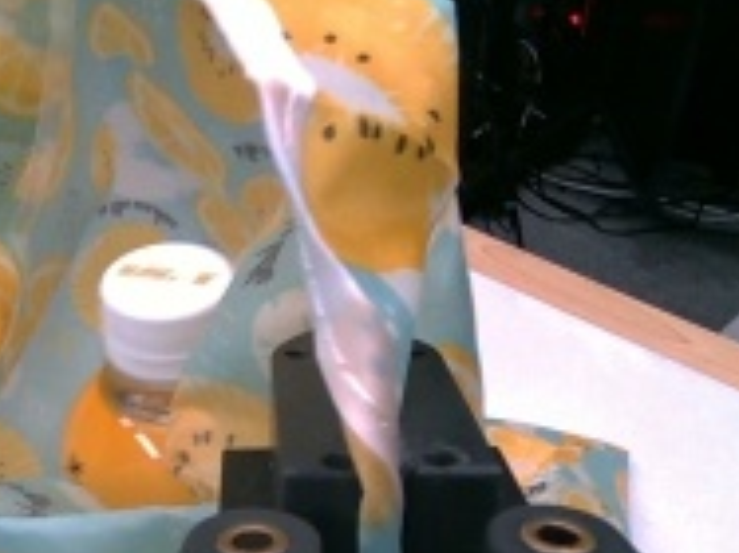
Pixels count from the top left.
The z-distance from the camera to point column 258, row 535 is 7 cm.
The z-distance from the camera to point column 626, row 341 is 45 cm.
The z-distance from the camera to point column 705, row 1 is 151 cm.
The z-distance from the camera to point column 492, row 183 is 194 cm.
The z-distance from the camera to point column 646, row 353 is 45 cm.
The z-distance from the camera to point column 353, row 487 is 8 cm.
